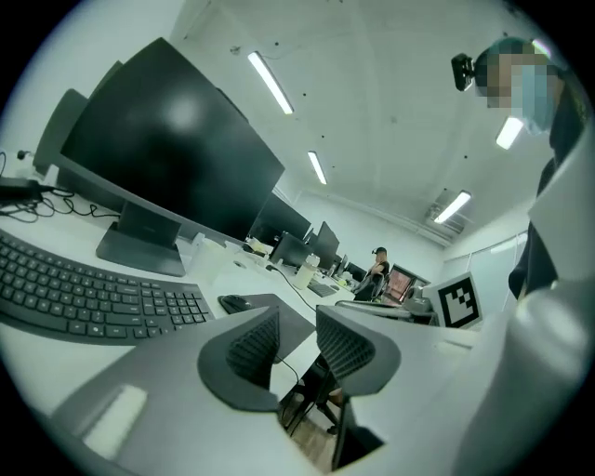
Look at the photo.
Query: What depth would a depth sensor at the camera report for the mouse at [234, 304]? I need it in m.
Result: Maybe 0.28 m.
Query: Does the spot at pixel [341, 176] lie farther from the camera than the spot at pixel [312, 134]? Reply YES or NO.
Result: YES
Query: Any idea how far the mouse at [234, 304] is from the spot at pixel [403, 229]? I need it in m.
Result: Estimated: 4.35 m.
